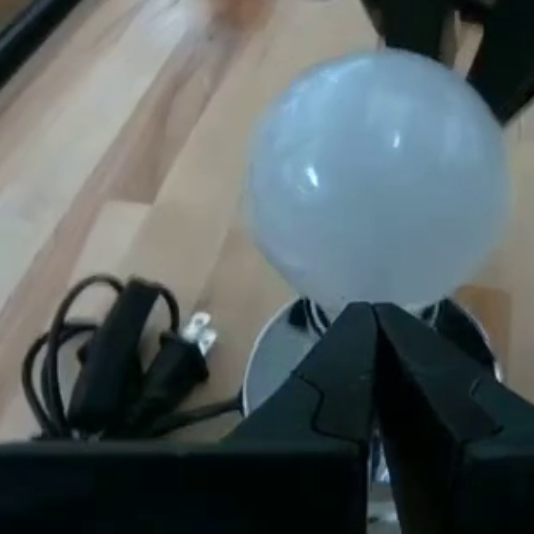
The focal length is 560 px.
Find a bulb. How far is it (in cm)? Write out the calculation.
Position in the image: (376, 200)
Edge pixels: (247, 189), (505, 172)
Apparent size = √((505 - 247)² + (189 - 172)²) = 259 px
Real size ≈ 6.0 cm
Distance = focal length · real size / apparent size = 560 · 6.0 / 259 = 13.0 cm
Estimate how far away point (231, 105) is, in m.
0.340
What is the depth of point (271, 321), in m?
0.237
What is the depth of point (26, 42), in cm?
38.9
